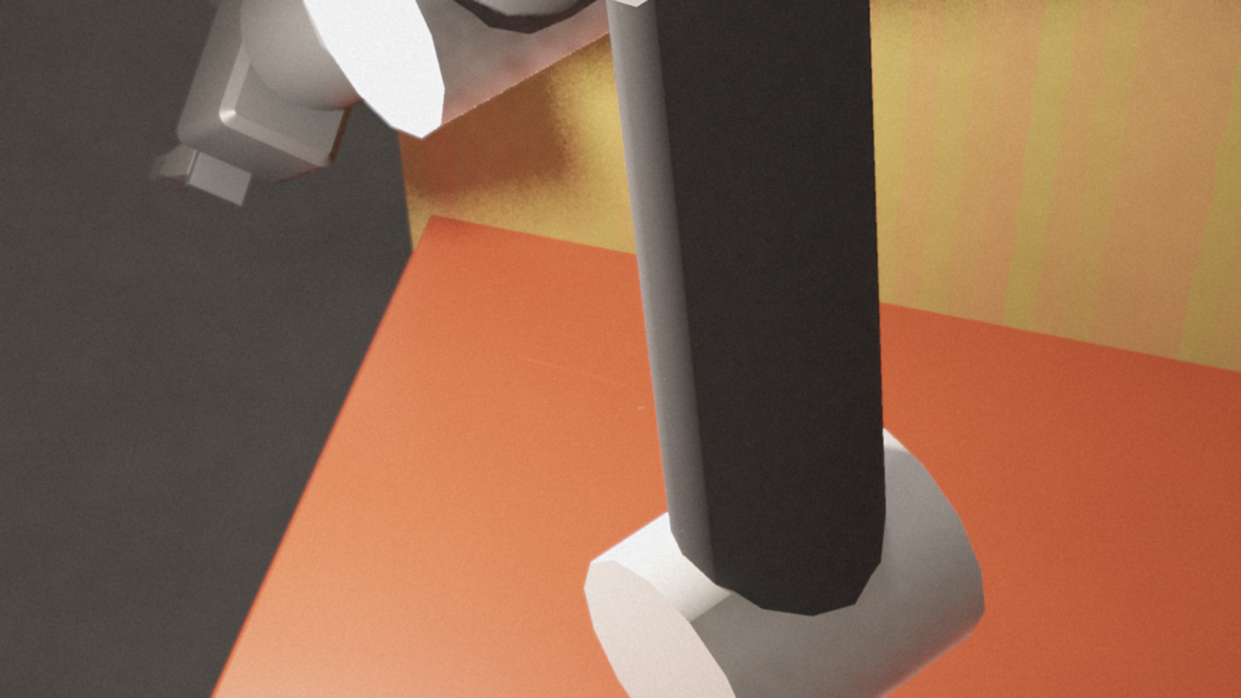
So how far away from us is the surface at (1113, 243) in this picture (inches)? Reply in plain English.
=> The surface at (1113, 243) lies at roughly 42.4in from the camera.
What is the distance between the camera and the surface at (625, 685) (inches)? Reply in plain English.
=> Along the camera's viewing axis, the surface at (625, 685) is 33.4in out.
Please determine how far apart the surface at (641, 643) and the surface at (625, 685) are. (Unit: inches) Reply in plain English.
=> The 3D distance between the surface at (641, 643) and the surface at (625, 685) comes to 1.5in.
